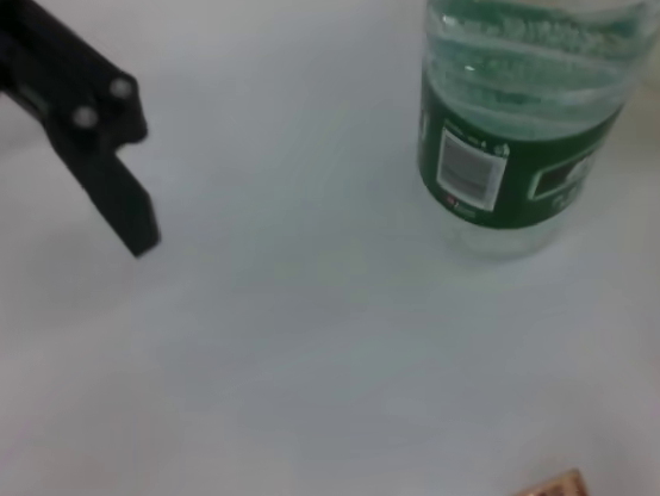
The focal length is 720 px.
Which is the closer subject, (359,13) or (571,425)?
(571,425)

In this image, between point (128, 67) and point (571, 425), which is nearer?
point (571, 425)

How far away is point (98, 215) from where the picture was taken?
0.920 feet

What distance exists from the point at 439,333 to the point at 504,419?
36mm

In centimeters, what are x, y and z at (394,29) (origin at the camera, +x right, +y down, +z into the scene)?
(2.8, -9.4, 31.1)

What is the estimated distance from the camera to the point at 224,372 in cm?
25.0

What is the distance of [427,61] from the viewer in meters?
0.20

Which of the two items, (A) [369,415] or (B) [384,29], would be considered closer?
(A) [369,415]

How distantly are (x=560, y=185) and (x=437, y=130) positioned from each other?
0.131 ft

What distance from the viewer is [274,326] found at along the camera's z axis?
25.6 cm

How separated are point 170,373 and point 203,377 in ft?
0.04

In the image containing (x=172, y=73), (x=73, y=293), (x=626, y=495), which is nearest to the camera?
(x=626, y=495)

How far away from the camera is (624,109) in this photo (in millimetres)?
286

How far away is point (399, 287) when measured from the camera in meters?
0.26

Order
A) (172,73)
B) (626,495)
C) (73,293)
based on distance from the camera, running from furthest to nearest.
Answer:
(172,73) → (73,293) → (626,495)

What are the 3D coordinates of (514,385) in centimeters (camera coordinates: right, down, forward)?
(6.2, 4.6, 24.1)

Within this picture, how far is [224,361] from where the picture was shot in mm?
252

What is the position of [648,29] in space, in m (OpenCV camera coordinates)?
(0.074, -0.051, 0.166)

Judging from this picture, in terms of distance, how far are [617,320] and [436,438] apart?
7.6 cm

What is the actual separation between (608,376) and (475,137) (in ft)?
0.33

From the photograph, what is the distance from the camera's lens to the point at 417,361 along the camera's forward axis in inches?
9.71

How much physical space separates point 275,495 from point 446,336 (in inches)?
3.03

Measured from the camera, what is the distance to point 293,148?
0.29 meters
